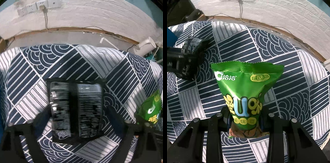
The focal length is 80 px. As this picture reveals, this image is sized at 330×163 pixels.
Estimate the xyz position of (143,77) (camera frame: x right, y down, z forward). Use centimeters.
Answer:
(15.8, -1.1, 14.8)

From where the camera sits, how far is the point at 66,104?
0.09 meters

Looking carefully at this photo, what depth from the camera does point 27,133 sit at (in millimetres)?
45

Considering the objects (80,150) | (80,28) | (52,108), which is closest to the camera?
(52,108)

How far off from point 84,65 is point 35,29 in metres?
0.73

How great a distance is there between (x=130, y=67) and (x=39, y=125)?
18.2 cm

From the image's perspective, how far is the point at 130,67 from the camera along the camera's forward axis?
0.14 metres

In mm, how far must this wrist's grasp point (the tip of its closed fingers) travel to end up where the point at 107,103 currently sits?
54

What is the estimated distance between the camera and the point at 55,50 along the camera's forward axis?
113mm

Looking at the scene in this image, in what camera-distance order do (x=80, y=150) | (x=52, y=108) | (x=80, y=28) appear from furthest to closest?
(x=80, y=28), (x=80, y=150), (x=52, y=108)

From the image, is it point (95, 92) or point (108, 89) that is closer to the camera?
point (95, 92)

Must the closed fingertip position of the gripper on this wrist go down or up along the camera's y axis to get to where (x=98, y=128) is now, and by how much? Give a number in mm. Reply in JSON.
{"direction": "down", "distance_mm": 29}

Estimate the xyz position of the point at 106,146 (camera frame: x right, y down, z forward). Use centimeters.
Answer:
(5.8, 14.8, 12.2)

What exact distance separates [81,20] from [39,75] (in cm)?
61.0

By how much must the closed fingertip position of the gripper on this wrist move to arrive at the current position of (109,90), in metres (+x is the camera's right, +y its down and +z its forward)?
(0.058, -0.023, 0.007)

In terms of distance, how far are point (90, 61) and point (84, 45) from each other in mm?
30

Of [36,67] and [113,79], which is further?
[113,79]

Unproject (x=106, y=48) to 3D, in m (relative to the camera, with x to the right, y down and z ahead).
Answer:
(0.047, -0.063, 0.131)

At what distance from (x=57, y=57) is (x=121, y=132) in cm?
13.3

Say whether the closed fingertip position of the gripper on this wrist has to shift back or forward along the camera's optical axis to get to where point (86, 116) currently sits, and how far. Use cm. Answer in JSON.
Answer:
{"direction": "back", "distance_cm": 3.5}

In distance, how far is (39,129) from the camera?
6.0 centimetres

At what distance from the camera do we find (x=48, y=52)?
11.1 cm

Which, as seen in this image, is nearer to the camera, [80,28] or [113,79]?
[113,79]

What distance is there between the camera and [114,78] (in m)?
0.14

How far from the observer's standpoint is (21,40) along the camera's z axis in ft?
1.66

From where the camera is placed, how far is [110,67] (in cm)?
13.2

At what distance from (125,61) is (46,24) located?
676 millimetres
